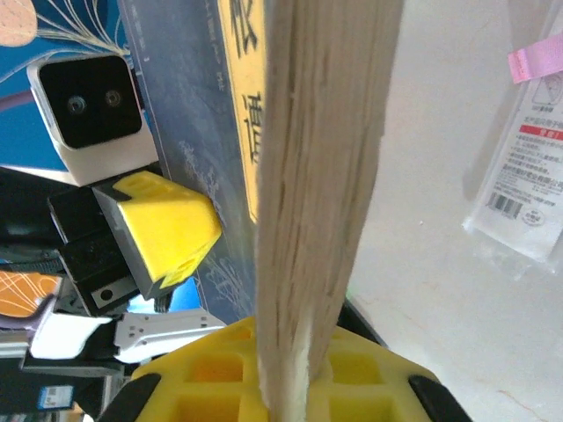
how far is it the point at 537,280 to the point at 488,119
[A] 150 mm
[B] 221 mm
A

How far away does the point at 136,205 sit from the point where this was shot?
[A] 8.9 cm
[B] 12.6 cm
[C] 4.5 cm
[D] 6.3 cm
B

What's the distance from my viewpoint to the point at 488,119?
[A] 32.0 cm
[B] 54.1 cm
A

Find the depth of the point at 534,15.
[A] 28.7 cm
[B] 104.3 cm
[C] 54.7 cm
A

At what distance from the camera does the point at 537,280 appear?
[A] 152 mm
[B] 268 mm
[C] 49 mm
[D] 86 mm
B

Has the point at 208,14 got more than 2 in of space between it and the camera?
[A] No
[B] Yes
B

